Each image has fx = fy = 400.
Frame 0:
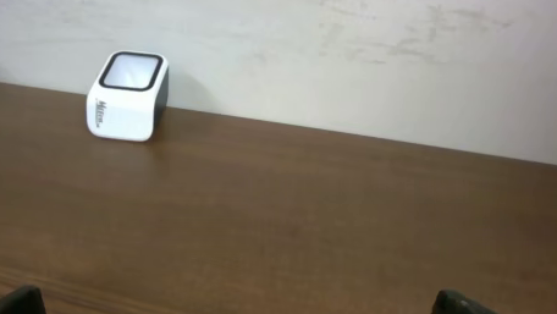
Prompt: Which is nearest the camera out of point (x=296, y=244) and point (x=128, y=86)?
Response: point (x=296, y=244)

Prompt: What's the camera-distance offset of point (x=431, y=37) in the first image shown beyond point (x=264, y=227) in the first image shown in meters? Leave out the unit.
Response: 0.159

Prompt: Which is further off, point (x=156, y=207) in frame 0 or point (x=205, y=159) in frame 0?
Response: point (x=205, y=159) in frame 0

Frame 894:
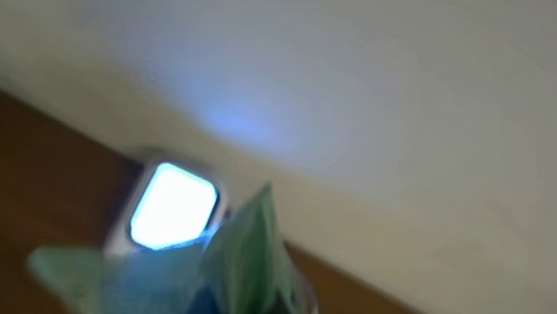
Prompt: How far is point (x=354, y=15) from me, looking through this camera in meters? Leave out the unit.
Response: 0.266

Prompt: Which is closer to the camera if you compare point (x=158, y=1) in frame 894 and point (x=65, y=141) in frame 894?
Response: point (x=158, y=1) in frame 894

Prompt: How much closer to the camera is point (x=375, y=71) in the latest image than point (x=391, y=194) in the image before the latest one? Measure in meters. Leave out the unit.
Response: 0.198

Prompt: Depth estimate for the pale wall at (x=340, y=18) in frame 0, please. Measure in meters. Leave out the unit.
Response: 0.554

